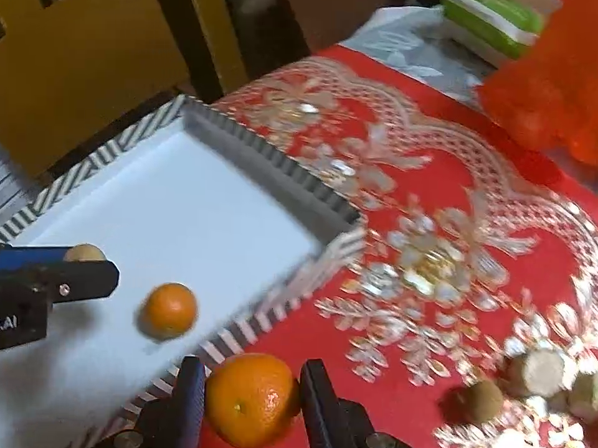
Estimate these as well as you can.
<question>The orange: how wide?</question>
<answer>~3.3 centimeters.</answer>
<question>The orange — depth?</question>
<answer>~21.8 centimeters.</answer>
